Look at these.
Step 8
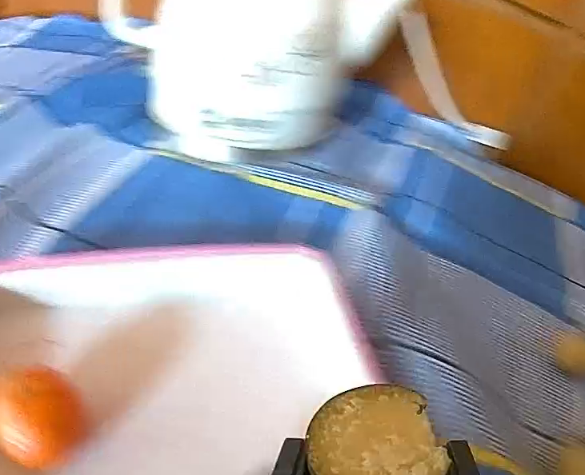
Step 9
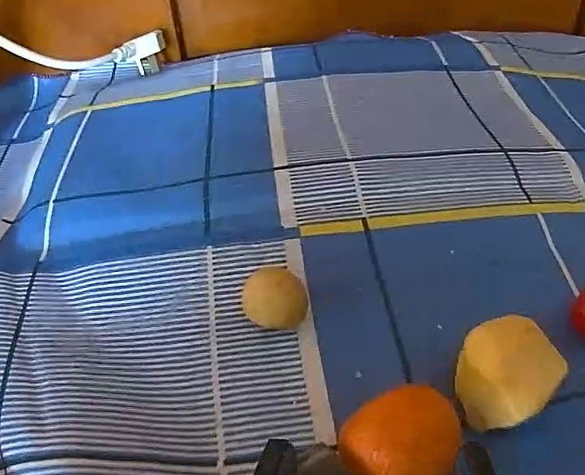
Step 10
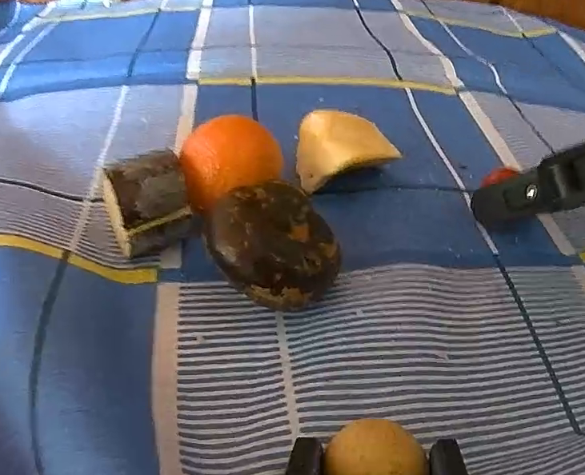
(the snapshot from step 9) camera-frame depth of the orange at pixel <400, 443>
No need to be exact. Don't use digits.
One hundred thirty-seven millimetres
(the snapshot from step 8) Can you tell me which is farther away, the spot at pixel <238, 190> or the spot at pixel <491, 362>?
The spot at pixel <238, 190>
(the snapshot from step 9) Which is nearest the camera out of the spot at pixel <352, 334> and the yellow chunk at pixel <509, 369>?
The yellow chunk at pixel <509, 369>
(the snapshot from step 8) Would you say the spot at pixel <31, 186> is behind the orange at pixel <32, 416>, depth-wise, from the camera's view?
Yep
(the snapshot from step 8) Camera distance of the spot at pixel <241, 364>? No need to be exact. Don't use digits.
Two hundred twenty-one millimetres
